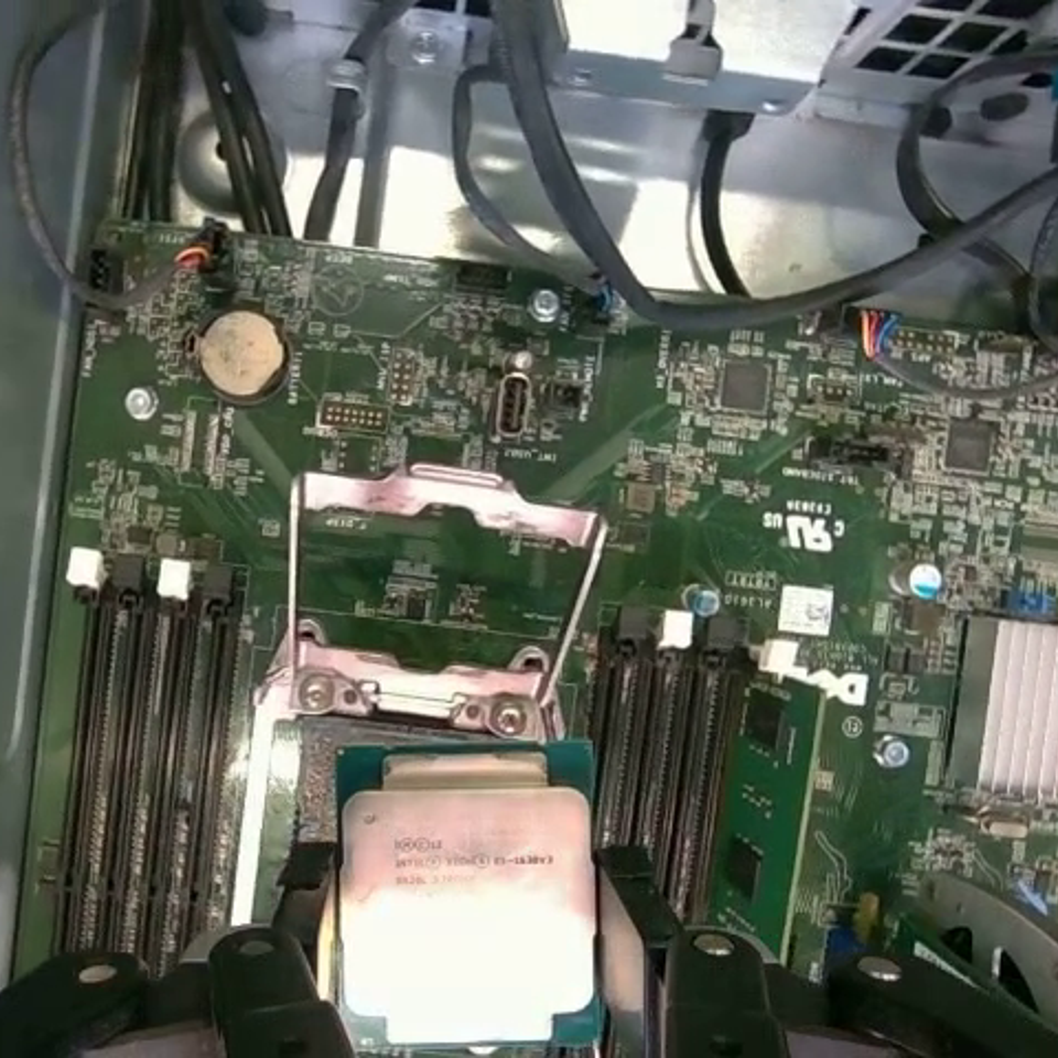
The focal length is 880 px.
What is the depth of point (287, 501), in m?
0.215
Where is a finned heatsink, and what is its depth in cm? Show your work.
Position in the image: (1043, 706)
Edge pixels: (1038, 800), (1053, 624)
Size in pixels = √((1053 - 1038)² + (800 - 624)²) = 177 px
Actual size ≈ 4.3 cm
Depth = focal length × actual size / size in pixels = 880 × 4.3 / 177 = 21.4 cm
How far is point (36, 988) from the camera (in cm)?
10.0
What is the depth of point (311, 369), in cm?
21.4
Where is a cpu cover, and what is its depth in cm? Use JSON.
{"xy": [448, 497], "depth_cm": 16.7}
